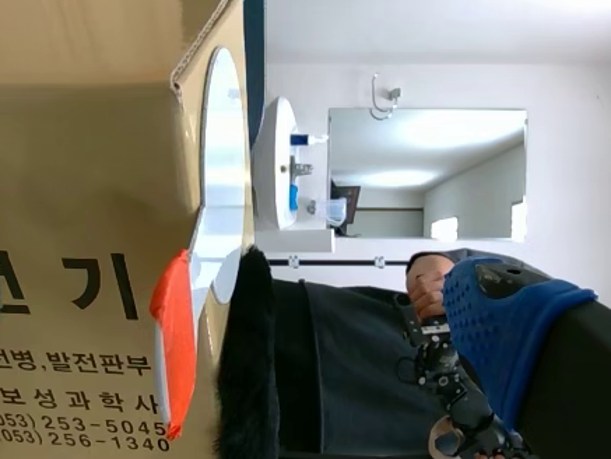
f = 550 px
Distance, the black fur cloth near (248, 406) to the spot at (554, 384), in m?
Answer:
About 0.095 m.
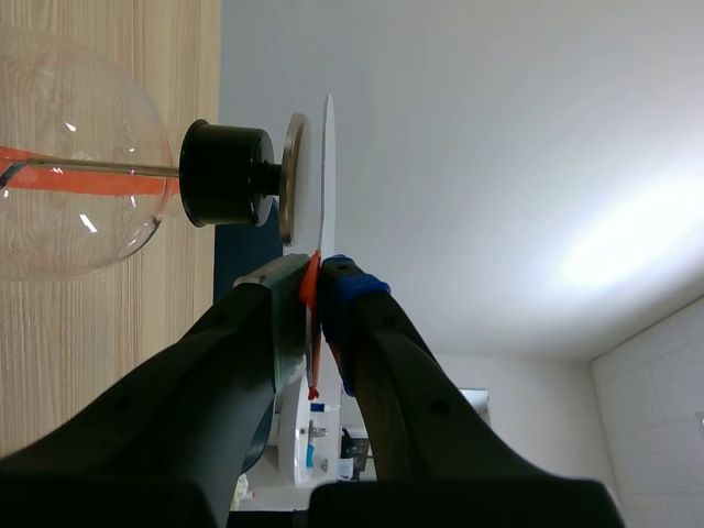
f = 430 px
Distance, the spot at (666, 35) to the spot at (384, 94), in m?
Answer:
About 0.686 m.
